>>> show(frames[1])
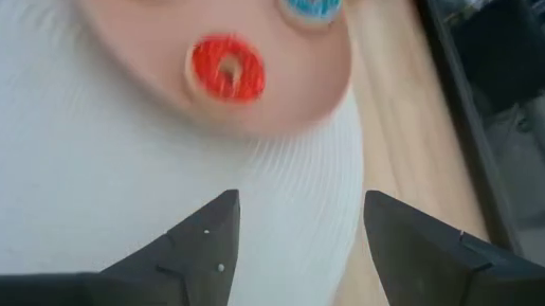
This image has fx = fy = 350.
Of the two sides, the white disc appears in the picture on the left.
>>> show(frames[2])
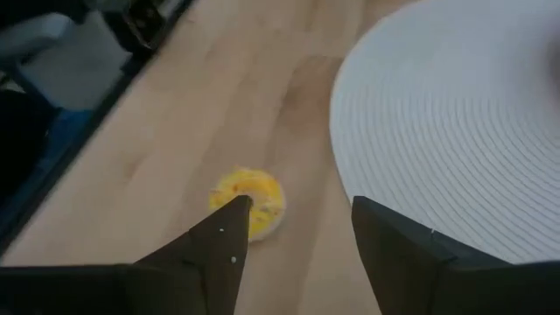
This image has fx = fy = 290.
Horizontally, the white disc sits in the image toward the right.
